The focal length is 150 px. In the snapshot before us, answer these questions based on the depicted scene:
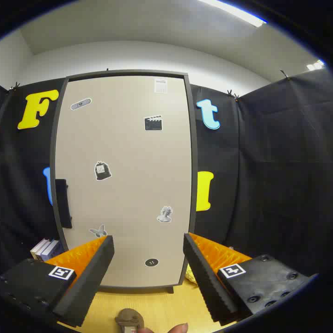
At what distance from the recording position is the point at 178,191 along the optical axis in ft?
1.20

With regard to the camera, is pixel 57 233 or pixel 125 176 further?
pixel 57 233

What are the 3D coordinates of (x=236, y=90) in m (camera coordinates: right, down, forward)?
(0.749, -0.903, 1.261)

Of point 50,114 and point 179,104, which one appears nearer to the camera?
point 179,104

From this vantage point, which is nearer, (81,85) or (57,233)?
(81,85)

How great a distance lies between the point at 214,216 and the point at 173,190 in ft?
2.80

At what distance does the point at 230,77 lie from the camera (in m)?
1.26

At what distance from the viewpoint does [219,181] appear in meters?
1.05

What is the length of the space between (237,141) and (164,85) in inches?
35.53

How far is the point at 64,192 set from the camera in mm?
308

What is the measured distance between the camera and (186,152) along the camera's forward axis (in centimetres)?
37.6

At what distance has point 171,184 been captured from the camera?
1.190ft

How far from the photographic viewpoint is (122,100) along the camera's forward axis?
1.154 feet

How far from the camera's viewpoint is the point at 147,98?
0.36 meters

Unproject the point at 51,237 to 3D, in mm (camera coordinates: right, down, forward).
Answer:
(-690, 496, 631)

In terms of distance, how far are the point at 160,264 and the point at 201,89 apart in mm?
1231

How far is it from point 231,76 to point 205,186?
1.39m
